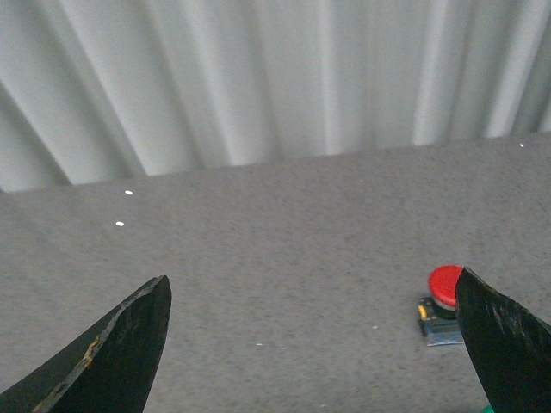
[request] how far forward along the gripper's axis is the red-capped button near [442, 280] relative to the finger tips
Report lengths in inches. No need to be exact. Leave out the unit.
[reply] 5
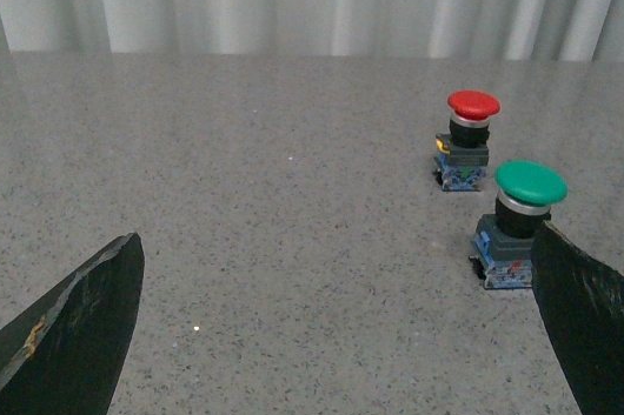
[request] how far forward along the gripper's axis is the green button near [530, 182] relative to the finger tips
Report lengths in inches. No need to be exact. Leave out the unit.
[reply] 6
